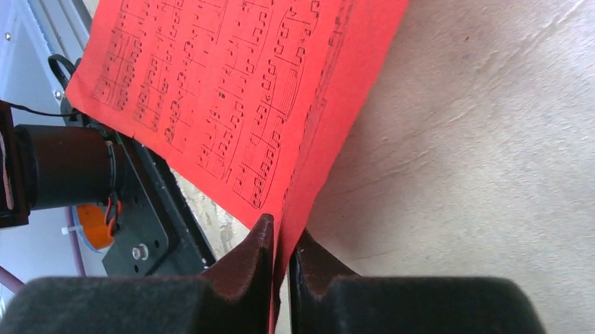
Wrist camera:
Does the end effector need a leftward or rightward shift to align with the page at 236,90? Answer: left
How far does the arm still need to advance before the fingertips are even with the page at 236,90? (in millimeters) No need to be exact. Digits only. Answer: 74
